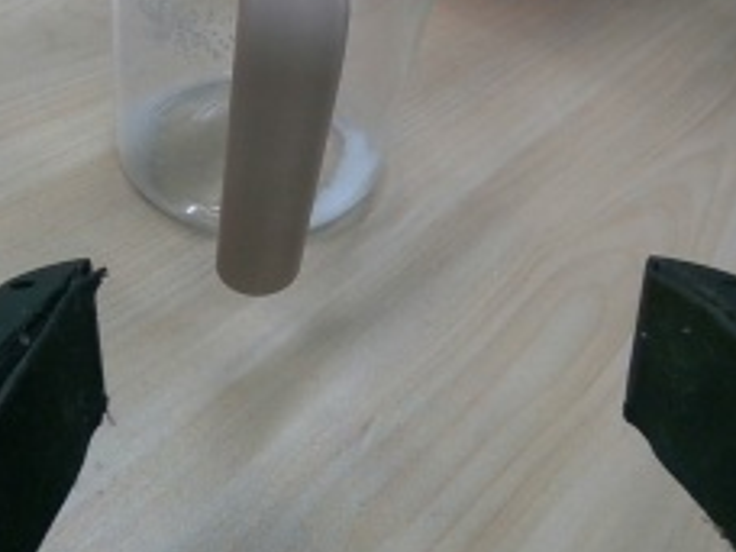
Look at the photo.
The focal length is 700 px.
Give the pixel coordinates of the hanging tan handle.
(276, 101)
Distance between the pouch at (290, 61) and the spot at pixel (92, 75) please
no pouch in this image
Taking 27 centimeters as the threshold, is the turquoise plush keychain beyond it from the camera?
not in the image
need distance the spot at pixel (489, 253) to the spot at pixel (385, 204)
approx. 3 centimeters
